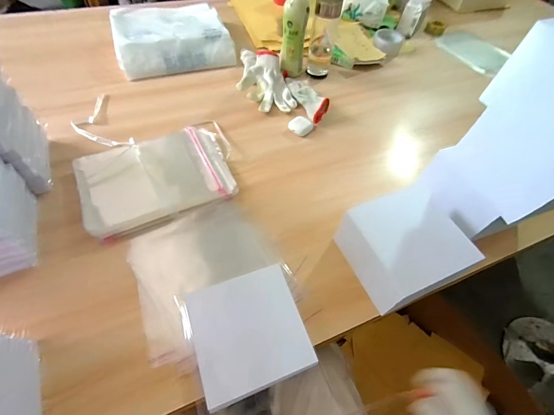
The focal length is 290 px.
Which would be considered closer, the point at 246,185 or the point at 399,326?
the point at 246,185

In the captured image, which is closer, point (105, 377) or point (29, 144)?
point (105, 377)

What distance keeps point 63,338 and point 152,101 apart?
0.561 m

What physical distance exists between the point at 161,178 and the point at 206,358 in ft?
1.042

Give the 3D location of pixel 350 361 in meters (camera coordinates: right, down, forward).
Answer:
(0.220, 0.465, 0.884)

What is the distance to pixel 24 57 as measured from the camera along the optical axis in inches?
27.89

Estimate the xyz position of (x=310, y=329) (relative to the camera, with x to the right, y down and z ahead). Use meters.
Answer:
(0.049, 0.180, 0.433)

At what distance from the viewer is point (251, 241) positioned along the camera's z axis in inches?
20.43

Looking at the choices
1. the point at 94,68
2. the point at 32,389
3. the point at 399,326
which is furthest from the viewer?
the point at 399,326

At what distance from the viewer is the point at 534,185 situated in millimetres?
400

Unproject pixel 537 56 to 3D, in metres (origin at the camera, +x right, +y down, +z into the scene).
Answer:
(0.324, -0.187, 0.365)

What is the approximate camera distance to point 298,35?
72.9cm

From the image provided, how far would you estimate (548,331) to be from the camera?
46.94 inches

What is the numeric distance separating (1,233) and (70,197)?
0.151 meters

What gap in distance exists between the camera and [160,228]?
0.507m

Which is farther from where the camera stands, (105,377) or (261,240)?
(261,240)

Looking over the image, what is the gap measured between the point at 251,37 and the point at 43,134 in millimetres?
653

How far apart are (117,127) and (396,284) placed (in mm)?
668

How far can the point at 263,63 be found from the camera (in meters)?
0.761

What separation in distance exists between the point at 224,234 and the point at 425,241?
0.324 metres

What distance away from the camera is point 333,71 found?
0.844m

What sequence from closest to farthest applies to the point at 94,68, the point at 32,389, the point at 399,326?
the point at 32,389
the point at 94,68
the point at 399,326

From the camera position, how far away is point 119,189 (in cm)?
50.3
